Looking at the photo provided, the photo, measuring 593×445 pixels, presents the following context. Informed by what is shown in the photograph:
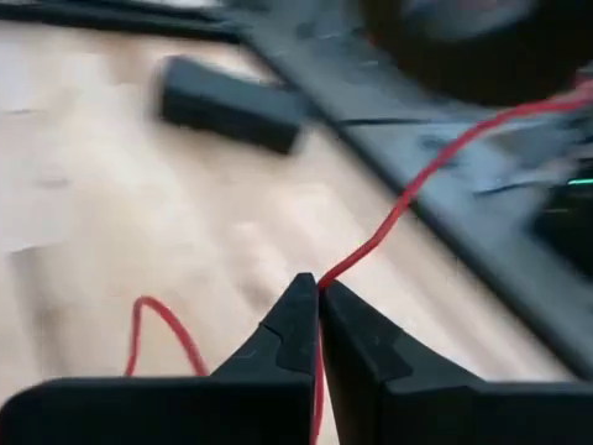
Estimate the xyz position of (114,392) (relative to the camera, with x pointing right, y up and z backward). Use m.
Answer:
(-0.016, -0.015, -0.034)

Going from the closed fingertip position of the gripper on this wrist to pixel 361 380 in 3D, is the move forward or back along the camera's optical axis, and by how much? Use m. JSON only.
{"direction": "back", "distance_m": 0.040}

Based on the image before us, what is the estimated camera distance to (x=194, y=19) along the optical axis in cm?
58.1

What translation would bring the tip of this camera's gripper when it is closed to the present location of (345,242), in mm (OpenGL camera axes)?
(38, 0, -262)

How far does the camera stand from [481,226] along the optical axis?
6.806ft

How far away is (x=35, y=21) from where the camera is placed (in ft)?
1.438

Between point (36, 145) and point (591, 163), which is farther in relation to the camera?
point (591, 163)

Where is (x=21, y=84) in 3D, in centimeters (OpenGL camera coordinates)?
(-25.4, 12.7, -35.7)

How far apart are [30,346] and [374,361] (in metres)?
0.215

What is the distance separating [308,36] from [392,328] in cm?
354.3

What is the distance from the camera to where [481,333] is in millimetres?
354

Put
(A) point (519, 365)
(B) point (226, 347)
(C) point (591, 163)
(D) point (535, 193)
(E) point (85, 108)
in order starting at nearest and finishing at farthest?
1. (B) point (226, 347)
2. (A) point (519, 365)
3. (E) point (85, 108)
4. (C) point (591, 163)
5. (D) point (535, 193)

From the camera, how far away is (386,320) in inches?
3.16

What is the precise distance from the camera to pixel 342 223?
391 mm

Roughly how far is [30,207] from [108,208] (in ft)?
0.164

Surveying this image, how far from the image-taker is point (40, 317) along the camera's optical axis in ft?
0.719

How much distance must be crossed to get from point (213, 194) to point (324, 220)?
0.108 metres

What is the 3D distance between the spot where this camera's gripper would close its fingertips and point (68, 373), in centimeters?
17.0

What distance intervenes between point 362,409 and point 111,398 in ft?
0.156

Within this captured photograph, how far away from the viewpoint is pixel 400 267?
37.6 centimetres

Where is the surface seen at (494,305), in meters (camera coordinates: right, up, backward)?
(0.189, -0.080, -0.388)

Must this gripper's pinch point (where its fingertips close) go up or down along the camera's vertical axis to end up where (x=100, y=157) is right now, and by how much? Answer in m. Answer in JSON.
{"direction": "up", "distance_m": 0.074}

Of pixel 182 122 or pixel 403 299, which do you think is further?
pixel 182 122

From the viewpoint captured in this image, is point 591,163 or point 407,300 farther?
point 591,163

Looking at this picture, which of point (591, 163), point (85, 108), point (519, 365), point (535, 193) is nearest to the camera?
point (519, 365)

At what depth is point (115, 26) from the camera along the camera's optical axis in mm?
492

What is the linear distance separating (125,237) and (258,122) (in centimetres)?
18.9
